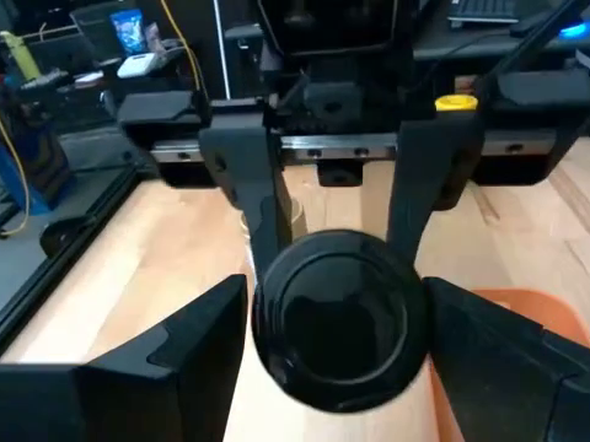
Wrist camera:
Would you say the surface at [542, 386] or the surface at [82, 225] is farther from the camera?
The surface at [82, 225]

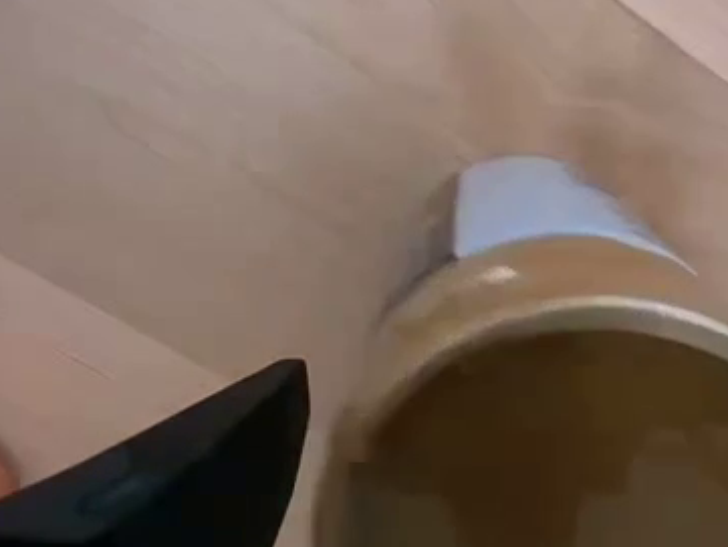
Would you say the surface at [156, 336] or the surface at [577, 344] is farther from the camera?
The surface at [156, 336]

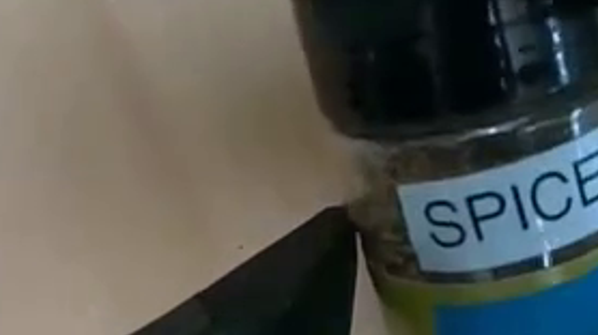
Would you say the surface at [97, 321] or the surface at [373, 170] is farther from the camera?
The surface at [97, 321]

